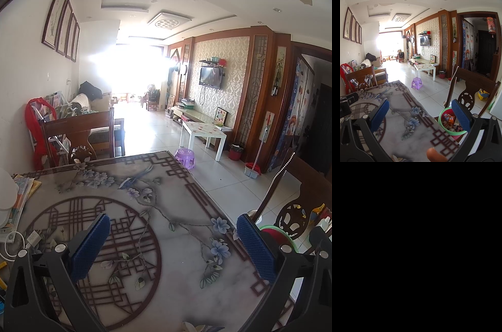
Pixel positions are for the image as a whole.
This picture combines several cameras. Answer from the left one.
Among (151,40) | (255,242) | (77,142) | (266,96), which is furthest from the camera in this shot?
(151,40)

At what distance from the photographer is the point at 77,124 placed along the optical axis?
0.687m

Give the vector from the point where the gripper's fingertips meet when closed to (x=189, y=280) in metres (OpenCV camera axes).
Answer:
(0.043, 0.218, 0.154)

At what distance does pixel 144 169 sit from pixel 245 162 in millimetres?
2172

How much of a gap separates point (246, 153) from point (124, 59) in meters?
4.490

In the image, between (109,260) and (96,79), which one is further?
(96,79)

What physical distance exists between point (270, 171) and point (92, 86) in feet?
12.615

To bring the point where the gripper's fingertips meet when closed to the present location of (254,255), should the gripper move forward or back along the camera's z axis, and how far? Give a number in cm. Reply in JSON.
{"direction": "back", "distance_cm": 5.4}

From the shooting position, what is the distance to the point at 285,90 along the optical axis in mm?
1484

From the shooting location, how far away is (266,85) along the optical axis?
1.693 metres

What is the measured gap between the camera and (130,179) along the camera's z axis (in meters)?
0.583

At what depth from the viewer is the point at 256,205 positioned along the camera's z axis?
1.542m

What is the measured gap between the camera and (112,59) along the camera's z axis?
109.05 inches

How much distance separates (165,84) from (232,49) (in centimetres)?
275.4

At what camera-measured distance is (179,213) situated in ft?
1.519

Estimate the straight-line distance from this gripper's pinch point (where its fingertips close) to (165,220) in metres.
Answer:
0.330

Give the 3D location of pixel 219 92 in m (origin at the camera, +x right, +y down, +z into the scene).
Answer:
(1.048, -1.471, 2.736)

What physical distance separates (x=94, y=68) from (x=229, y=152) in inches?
129.21

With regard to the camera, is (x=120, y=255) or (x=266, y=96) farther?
(x=266, y=96)

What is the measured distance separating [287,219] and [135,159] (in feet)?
2.557

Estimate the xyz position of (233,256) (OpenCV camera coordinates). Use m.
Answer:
(0.176, 0.237, 0.335)

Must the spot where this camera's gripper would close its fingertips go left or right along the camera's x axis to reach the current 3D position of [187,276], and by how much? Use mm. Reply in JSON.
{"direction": "right", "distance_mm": 41}

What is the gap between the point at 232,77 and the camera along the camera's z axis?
2336 millimetres

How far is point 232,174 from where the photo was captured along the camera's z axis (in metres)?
2.046

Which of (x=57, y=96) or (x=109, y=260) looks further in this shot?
(x=57, y=96)

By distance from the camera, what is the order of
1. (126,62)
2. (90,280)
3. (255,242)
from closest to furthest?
(255,242) → (90,280) → (126,62)

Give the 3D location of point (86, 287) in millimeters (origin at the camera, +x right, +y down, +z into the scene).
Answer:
(-183, 265, 235)
